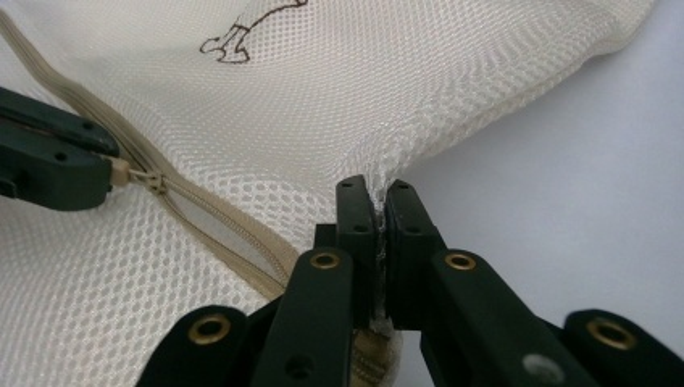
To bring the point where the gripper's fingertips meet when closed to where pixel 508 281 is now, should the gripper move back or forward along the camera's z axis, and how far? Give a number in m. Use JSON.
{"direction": "forward", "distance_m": 0.025}

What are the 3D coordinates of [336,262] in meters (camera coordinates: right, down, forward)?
(-0.001, 0.014, 0.070)

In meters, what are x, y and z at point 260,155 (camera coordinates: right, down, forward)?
(-0.034, -0.016, 0.148)

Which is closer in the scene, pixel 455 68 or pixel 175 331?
pixel 175 331

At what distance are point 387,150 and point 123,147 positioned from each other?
97 millimetres

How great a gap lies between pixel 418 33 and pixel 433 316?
16.5 cm

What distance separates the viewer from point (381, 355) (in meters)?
0.084

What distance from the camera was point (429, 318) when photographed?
73 mm

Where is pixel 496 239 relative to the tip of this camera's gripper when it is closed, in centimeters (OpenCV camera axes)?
(5.6, 1.3, 3.5)

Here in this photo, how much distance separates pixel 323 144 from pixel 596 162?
0.129m

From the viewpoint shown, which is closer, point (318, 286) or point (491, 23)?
point (318, 286)

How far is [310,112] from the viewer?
0.604 feet

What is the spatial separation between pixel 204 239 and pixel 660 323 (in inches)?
6.36

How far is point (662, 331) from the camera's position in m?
0.125

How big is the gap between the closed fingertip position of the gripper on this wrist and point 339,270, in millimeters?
47

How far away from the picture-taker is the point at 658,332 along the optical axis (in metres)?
0.125

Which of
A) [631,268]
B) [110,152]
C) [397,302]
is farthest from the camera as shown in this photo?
[631,268]

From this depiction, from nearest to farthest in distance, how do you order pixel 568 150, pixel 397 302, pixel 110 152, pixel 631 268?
pixel 397 302, pixel 110 152, pixel 631 268, pixel 568 150

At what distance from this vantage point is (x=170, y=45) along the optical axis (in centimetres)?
23.6

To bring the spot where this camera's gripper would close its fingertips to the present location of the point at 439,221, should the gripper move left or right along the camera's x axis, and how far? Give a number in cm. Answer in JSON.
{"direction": "right", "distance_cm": 3.4}

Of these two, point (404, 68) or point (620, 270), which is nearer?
point (620, 270)

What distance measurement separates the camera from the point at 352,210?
0.282 feet

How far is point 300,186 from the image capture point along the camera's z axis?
11.5 centimetres

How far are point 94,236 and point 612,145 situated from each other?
0.729ft

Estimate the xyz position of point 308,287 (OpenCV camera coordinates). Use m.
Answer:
(-0.006, 0.017, 0.062)

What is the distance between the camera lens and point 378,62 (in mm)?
193

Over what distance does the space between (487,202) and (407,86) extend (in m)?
0.072
